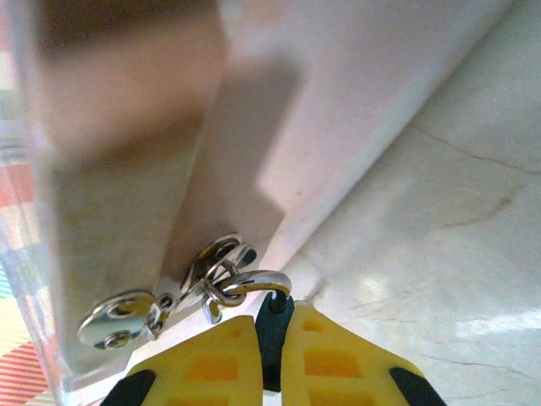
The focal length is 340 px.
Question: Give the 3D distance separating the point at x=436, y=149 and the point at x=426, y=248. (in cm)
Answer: 3.4cm.

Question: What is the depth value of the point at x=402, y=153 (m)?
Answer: 0.109m.

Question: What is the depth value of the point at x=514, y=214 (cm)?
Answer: 9.4cm.

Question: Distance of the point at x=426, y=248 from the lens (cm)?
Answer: 11.4cm.

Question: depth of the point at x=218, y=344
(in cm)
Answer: 7.2cm.

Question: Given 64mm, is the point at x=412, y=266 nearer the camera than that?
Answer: No.

